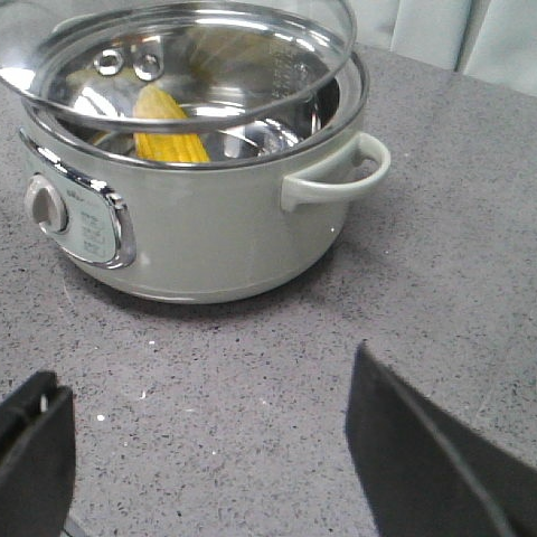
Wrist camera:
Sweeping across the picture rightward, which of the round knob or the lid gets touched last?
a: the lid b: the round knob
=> a
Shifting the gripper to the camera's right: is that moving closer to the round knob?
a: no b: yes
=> a
